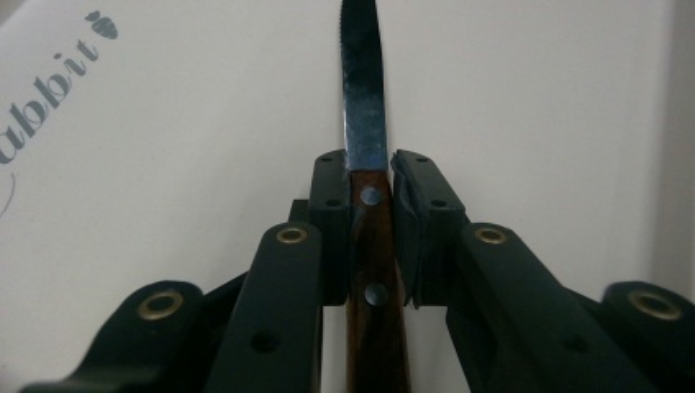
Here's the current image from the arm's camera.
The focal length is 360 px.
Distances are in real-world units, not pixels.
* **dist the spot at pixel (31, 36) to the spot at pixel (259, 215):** 13 cm
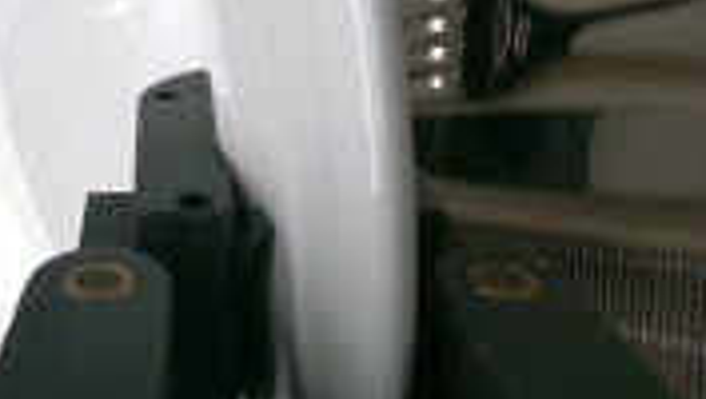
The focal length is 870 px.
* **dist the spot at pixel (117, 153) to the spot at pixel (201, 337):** 10 cm
